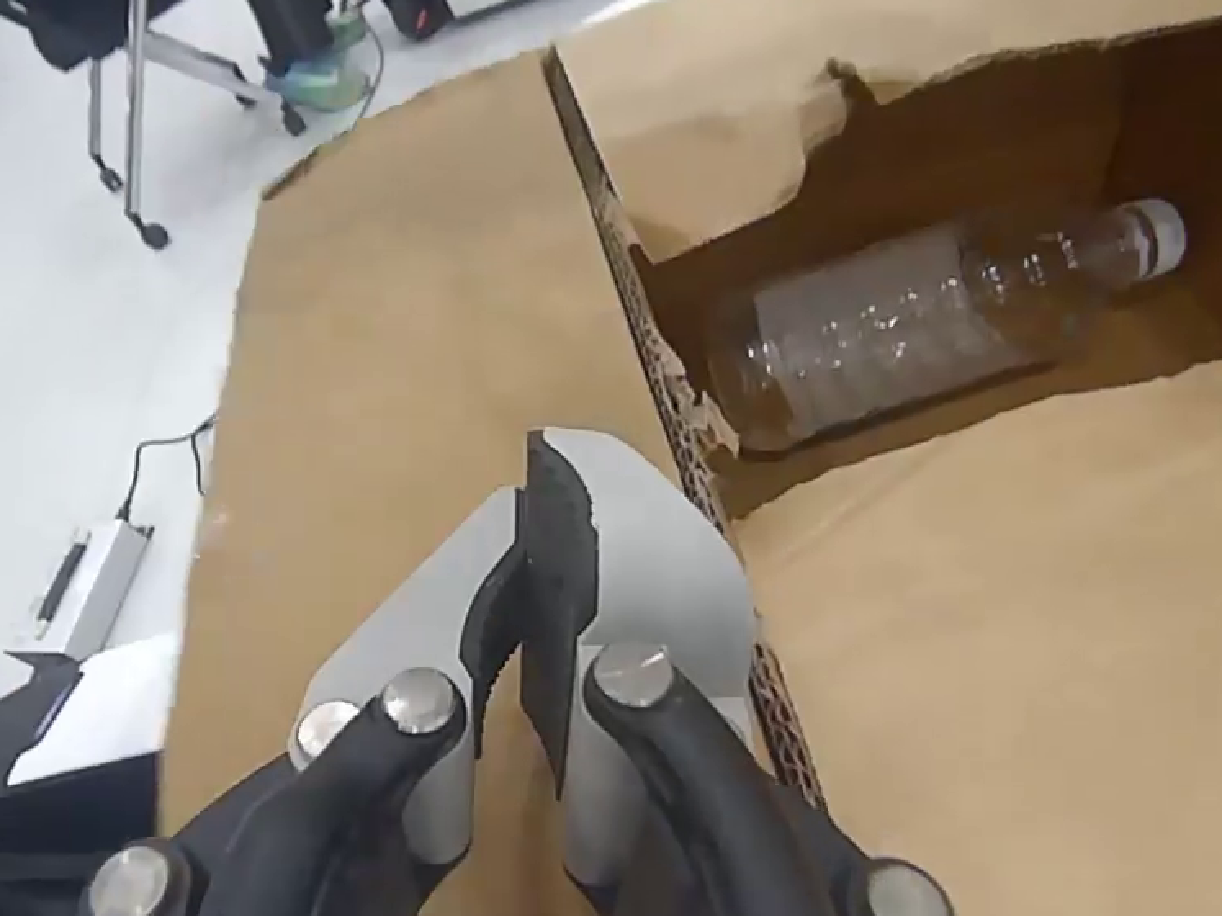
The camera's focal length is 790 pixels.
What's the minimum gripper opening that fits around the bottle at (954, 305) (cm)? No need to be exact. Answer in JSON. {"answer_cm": 7}
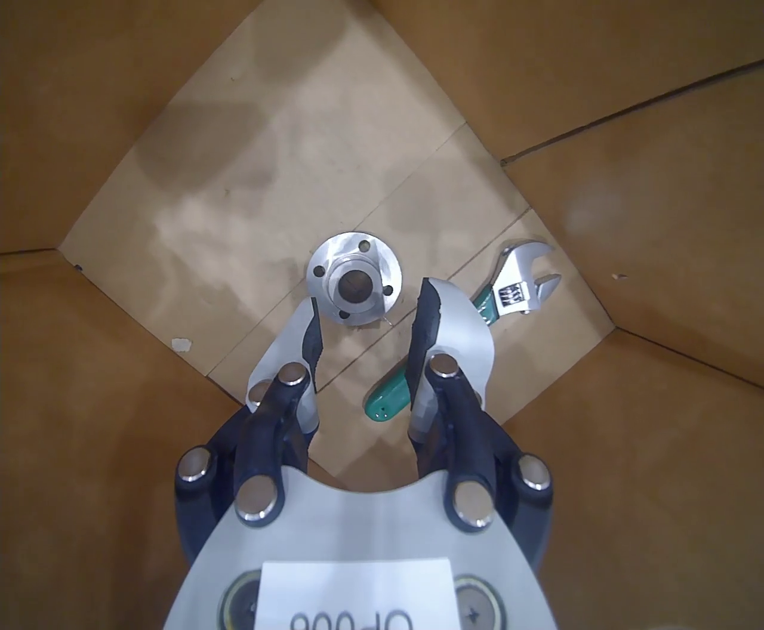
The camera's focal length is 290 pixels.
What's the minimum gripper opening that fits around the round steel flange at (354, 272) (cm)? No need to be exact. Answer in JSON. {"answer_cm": 6}
